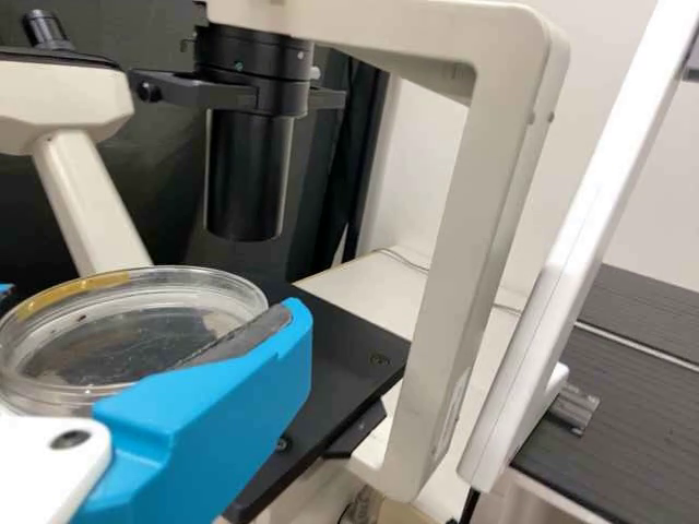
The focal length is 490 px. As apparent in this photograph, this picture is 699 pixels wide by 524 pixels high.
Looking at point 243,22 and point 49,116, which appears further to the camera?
point 49,116

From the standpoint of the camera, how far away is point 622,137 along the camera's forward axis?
0.212m

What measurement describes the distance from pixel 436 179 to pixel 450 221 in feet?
2.445

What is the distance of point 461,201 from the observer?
0.619ft

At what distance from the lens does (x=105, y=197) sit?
380 mm

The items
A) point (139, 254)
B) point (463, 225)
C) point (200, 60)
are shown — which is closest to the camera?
point (463, 225)

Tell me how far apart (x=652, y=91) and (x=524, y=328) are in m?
0.116

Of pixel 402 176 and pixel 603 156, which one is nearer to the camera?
pixel 603 156

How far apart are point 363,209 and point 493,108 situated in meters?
0.836

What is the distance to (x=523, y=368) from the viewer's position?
0.241m

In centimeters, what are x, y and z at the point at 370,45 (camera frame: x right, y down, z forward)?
(0.8, -8.6, 19.7)

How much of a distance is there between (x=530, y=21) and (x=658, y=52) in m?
0.084

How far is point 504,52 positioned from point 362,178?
816mm

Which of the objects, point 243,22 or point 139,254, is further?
point 139,254

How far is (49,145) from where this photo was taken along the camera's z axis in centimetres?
36.7

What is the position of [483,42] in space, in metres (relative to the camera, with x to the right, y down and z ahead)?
(0.046, -0.076, 0.171)

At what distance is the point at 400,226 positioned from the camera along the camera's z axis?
0.983 meters

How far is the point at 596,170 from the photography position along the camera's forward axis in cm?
21.8

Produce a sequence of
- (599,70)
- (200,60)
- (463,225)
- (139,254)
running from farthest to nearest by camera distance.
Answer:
(599,70) > (139,254) > (200,60) > (463,225)

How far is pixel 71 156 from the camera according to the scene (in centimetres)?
37.4

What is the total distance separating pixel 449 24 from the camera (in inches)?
6.92

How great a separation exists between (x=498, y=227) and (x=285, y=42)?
0.151m

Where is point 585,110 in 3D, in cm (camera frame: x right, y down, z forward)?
(36.2, -23.0, 76.0)
